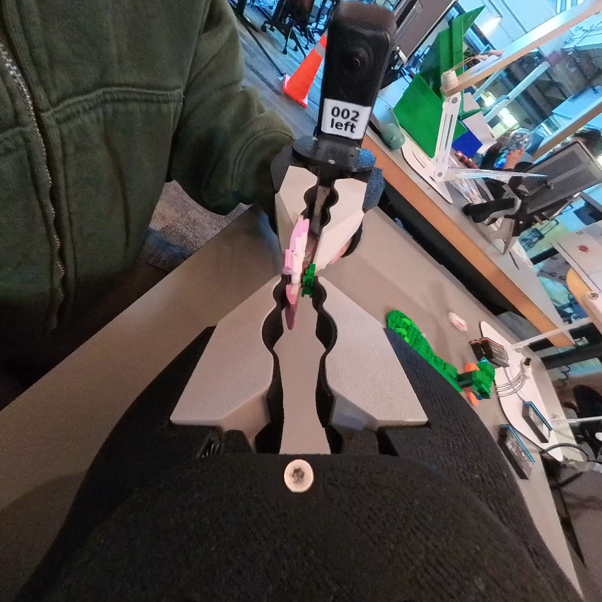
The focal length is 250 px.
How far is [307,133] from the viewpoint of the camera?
242.3cm

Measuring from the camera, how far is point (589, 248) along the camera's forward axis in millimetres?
441

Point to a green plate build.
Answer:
[420,345]

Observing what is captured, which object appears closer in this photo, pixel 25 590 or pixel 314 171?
pixel 25 590

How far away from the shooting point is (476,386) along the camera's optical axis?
1.087 ft

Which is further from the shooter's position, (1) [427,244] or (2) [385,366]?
(1) [427,244]

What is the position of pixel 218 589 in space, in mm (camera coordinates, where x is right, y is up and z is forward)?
(-12, -43, 38)

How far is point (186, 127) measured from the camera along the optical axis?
25.6 centimetres

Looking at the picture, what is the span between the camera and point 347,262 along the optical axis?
36.8 cm

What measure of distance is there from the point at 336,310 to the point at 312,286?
0.029m

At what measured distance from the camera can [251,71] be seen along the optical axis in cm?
237.4

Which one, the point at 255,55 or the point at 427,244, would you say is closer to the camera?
the point at 427,244

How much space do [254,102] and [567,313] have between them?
227.78 inches

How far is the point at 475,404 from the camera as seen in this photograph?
36.6 cm

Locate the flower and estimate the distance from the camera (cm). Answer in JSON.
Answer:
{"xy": [294, 257], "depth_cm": 12.4}

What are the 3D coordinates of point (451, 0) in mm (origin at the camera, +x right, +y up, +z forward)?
(747, 1488, 1252)

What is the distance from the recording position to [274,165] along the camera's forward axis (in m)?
0.197

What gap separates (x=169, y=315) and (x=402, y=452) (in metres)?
0.185
